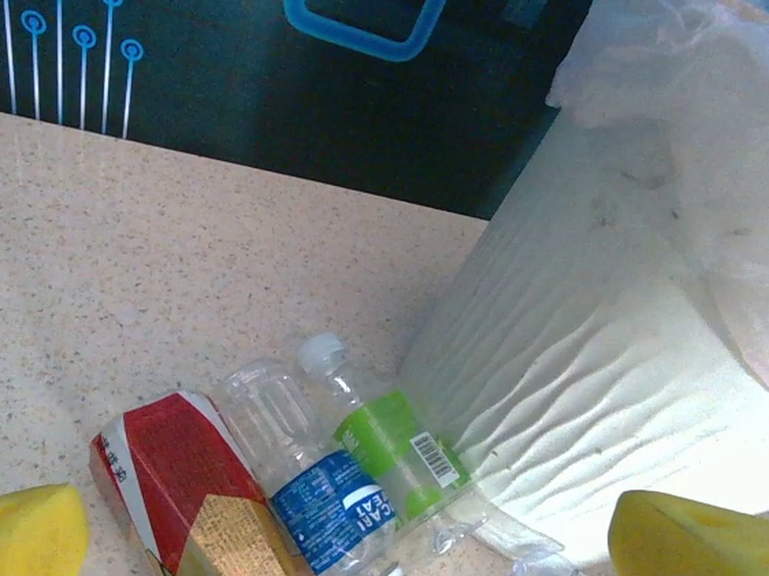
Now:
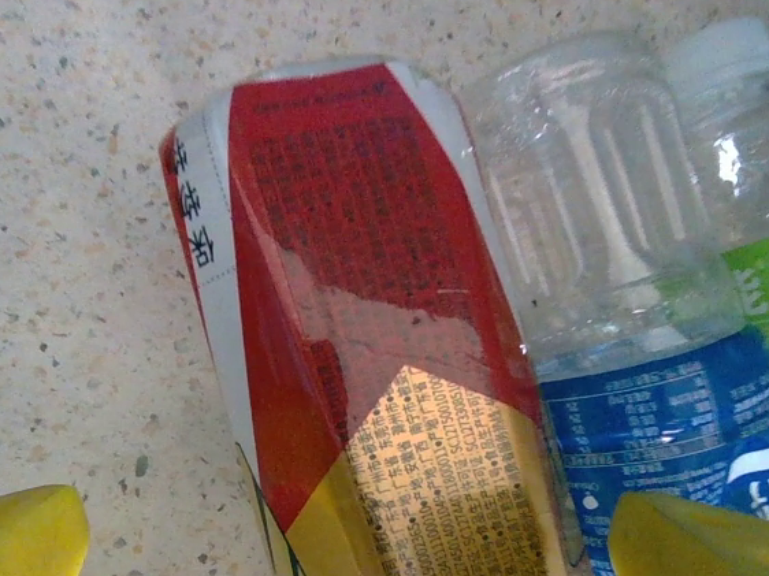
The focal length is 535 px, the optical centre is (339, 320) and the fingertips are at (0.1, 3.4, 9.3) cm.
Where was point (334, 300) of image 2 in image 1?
[176, 478]
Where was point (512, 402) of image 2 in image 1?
[250, 498]
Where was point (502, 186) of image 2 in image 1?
[236, 423]
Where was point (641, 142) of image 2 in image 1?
[281, 395]
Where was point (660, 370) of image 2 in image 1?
[305, 474]
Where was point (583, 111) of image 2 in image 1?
[256, 389]
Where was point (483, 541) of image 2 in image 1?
[250, 548]
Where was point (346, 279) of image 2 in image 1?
[179, 471]
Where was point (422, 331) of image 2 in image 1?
[210, 481]
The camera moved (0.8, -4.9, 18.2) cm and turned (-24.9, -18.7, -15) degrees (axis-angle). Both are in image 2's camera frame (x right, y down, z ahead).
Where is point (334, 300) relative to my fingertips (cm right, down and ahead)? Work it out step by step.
In image 1: (176, 478)
Lens distortion: small
Without the rotation = (176, 478) rotated by (24.9, 18.7, 15) degrees = (355, 217)
Disparity in y = 217 - 300 = -83 px
Pixels from centre = 217 - 320 = -103 px
Depth = (focal length * move down - pixels from centre * move ahead) / disparity = (535 * (-4.9) - (-103) * 18.2) / (-83) = (-2621.5 - (-1874.6)) / (-83) = -746.9 / (-83) = 9.0 cm
Right of the camera = (x - centre x) * depth / focal length = (334 - 339) * 9.0 / 535 = -0.1 cm
Down from the camera = (y - centre y) * depth / focal length = (300 - 320) * 9.0 / 535 = -0.3 cm
Offset = (right, down, depth) - fingertips = (-0.1, -0.3, 9.0) - (0.1, 3.4, 9.3) = (-0.2, -3.7, -0.3) cm
Would closing now pinch that exact spot? no
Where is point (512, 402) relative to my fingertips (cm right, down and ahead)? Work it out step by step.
In image 1: (250, 498)
Lens distortion: small
Without the rotation = (250, 498) rotated by (24.9, 18.7, 15) degrees = (416, 254)
Disparity in y = 254 - 402 = -148 px
Pixels from centre = 254 - 320 = -66 px
Depth = (focal length * move down - pixels from centre * move ahead) / disparity = (535 * (-4.9) - (-66) * 18.2) / (-148) = (-2621.5 - (-1201.2)) / (-148) = -1420.3 / (-148) = 9.6 cm
Right of the camera = (x - centre x) * depth / focal length = (512 - 339) * 9.6 / 535 = 3.1 cm
Down from the camera = (y - centre y) * depth / focal length = (402 - 320) * 9.6 / 535 = 1.5 cm
Offset = (right, down, depth) - fingertips = (3.1, 1.5, 9.6) - (0.1, 3.4, 9.3) = (3.0, -1.9, 0.3) cm
Would closing now pinch that exact spot? maybe
